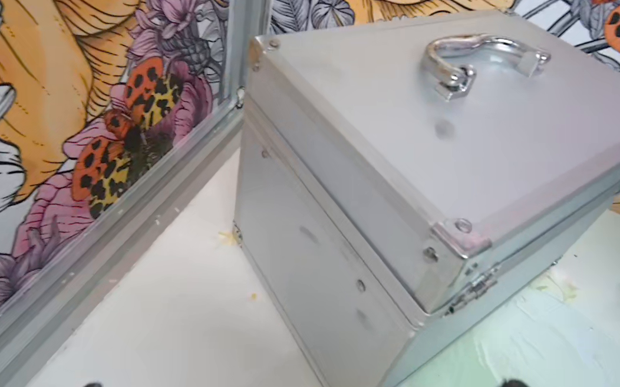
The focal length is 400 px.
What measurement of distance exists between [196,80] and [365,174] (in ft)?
1.062

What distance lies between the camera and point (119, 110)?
1.087 ft

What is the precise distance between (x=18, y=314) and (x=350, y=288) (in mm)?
243

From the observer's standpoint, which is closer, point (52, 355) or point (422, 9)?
point (52, 355)

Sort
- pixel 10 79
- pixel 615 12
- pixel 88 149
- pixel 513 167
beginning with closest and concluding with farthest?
pixel 513 167, pixel 10 79, pixel 88 149, pixel 615 12

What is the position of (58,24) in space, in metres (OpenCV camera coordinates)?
(-0.155, -0.098, 0.241)

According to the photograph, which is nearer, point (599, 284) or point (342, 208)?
point (342, 208)

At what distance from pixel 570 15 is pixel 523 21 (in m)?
0.089

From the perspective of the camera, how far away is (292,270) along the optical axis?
247mm

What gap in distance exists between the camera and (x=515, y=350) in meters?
0.303

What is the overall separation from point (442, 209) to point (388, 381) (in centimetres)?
9.8

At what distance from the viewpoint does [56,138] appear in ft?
0.915

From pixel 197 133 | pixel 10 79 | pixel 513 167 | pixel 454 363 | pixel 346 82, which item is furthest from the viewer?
pixel 197 133

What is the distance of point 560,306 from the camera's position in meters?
0.341

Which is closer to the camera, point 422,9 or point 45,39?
point 45,39

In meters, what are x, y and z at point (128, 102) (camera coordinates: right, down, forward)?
(-0.157, -0.074, 0.341)

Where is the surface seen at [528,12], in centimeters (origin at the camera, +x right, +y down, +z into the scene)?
(20.9, -16.3, 37.6)

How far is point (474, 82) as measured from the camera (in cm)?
22.9

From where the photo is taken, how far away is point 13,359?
0.246 m

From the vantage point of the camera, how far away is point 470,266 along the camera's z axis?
142mm

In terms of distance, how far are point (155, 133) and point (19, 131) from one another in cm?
15.7

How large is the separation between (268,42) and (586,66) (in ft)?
0.757

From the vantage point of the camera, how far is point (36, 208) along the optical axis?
0.933 ft
